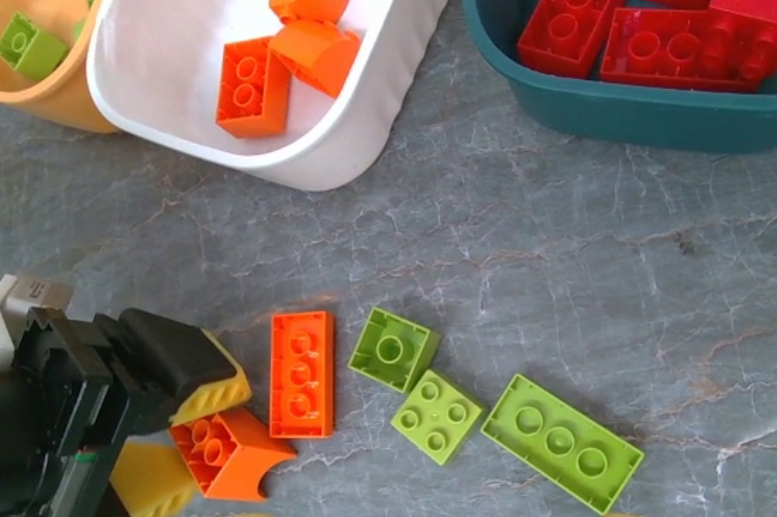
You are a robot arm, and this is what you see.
[request] Compared to the lime green lego at [533, 424], which way vertically is the red lego at [564, 34] in the image, down or up?
[reply] Up
[request] Looking at the picture, would you say the lime green lego at [533, 424] is left or right of the shallow white plastic tub at [154, 58]?
[reply] Right
[request] Picture the camera frozen in place: which way must the red lego at [564, 34] move to reach the horizontal centre of the image?
[reply] Left
[request] The lime green lego at [533, 424] stays where it is. Does the shallow white plastic tub at [154, 58] need to move up or down in the image to get there?
[reply] Down
[request] Estimate the width of the lime green lego at [533, 424]: is it below 2 centimeters? (Y/N)
[reply] N
